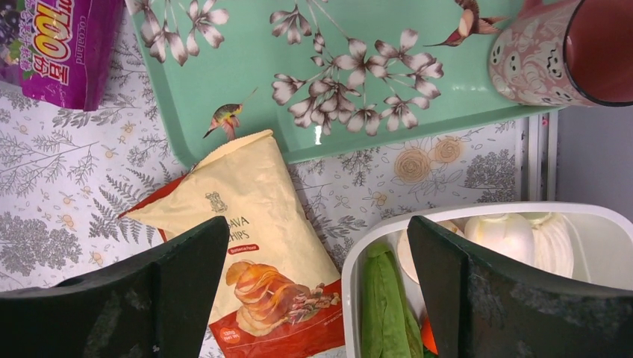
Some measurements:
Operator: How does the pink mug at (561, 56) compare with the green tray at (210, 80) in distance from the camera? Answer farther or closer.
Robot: closer
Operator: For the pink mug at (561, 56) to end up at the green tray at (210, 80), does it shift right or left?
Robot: left
